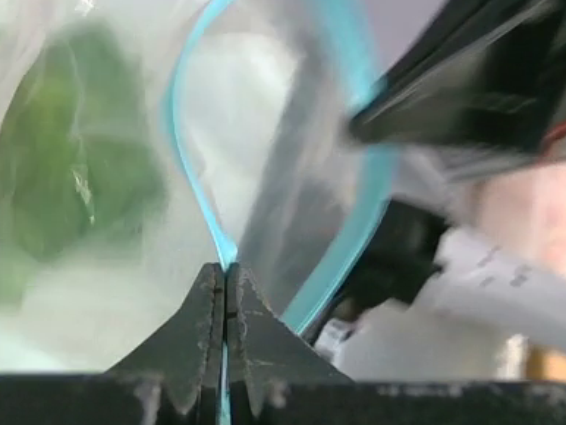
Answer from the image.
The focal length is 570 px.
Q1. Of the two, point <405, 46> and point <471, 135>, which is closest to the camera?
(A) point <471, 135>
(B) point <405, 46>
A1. (A)

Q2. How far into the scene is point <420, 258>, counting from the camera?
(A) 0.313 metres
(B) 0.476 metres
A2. (B)

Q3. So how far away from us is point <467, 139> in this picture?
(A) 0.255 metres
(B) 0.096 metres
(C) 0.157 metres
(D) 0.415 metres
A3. (A)

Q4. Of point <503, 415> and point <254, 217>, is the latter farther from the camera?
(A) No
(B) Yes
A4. (B)

